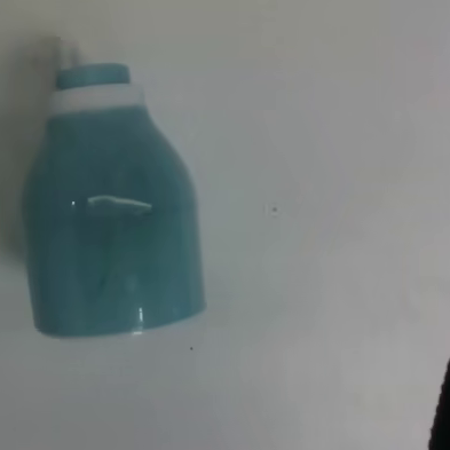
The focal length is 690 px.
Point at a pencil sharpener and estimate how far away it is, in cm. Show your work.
Position in the image: (112, 239)
Edge pixels: (98, 62), (119, 333)
Size in the image = √((119 − 98)² + (333 − 62)²) = 272 px
Actual size ≈ 8.7 cm
Distance = focal length × actual size / size in the image = 690 × 8.7 / 272 = 22.1 cm
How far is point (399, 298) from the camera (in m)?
0.298
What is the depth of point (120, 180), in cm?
21.4
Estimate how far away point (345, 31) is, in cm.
29.0
